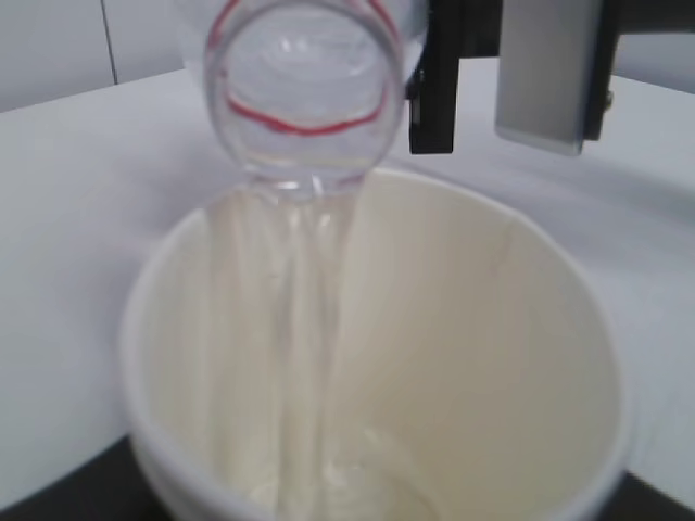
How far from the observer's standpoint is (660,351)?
0.209 metres

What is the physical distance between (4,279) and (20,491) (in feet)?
0.329

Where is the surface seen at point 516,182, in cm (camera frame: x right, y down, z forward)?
(10.3, -3.7, 32.7)

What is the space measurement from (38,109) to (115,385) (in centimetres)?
26.5

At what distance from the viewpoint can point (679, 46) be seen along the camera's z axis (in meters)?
0.514

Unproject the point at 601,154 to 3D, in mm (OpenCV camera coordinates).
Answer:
(178, -62, 378)

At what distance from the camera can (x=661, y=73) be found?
1.745 ft

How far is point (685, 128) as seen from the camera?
44.3cm

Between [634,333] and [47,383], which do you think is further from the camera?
[634,333]

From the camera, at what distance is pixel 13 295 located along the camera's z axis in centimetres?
20.4

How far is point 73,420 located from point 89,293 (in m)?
0.061

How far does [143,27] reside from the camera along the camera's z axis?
1.402 ft

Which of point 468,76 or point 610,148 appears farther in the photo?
point 468,76

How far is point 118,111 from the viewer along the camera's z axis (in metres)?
0.369

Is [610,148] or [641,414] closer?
[641,414]

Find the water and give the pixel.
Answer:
[310, 359]

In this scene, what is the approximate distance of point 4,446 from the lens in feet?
0.495

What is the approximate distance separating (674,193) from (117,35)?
1.333ft
